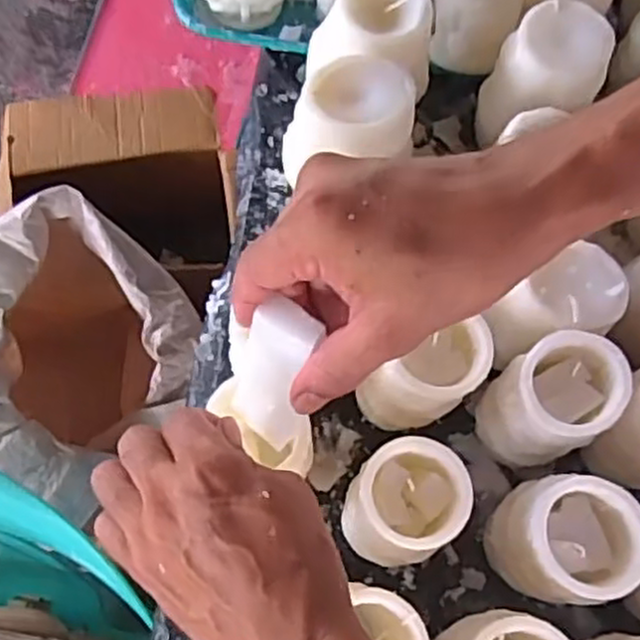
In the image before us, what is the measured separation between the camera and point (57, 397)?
98.2 cm

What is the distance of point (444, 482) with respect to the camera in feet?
1.332

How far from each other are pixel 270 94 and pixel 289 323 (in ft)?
1.035

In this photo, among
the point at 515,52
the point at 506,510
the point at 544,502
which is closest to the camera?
the point at 544,502

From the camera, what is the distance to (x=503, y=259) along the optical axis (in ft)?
0.992

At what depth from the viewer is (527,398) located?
41.7cm

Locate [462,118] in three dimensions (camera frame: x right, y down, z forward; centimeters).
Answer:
(11.0, -15.5, 60.1)

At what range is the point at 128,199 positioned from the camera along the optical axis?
1193 mm

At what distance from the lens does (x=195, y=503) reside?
30.2 cm

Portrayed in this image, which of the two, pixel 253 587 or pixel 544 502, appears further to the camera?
pixel 544 502

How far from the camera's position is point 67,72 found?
1.423 m

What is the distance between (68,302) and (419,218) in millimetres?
741

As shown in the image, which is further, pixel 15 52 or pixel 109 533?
pixel 15 52

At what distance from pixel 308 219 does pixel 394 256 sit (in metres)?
0.036

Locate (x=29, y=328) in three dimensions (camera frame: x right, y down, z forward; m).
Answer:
(-0.375, 0.011, 0.946)

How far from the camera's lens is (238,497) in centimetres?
30.4

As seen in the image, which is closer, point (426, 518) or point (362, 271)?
point (362, 271)

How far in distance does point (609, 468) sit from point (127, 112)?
91.6 centimetres

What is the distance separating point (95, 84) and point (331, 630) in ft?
4.361

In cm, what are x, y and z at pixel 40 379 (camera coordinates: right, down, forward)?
(-37.2, 7.8, 97.3)

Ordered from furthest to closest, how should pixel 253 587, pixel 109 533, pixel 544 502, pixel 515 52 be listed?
pixel 515 52 → pixel 544 502 → pixel 109 533 → pixel 253 587

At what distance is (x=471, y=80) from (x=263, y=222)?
19.5 cm

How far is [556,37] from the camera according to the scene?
0.502m
